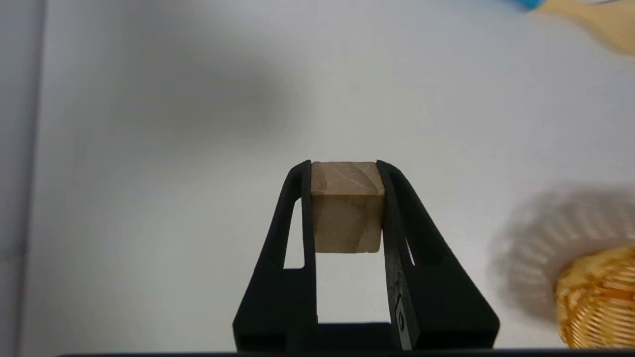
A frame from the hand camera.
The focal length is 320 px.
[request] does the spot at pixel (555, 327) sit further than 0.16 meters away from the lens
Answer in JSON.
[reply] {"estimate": true}
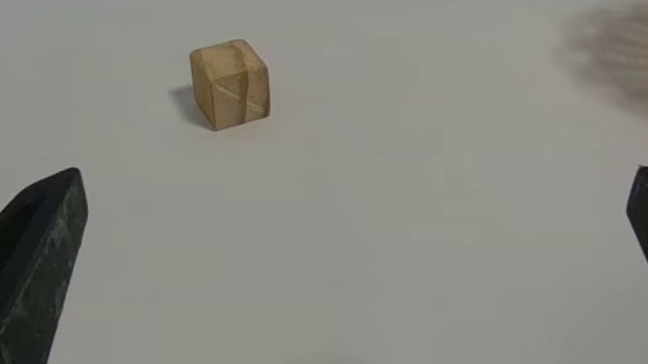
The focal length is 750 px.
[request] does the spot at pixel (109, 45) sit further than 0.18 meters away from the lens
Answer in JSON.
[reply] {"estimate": true}
